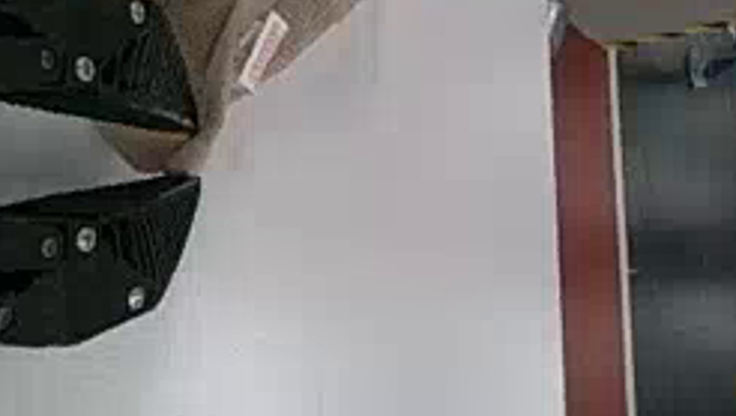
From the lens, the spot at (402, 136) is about 329 millimetres away.
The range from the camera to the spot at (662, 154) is 3502 millimetres.
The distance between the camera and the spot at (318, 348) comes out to 276 millimetres.
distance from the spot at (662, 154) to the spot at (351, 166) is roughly 3618 millimetres
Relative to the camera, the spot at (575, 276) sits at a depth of 2429 millimetres.
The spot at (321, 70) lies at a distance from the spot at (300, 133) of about 33 millimetres.
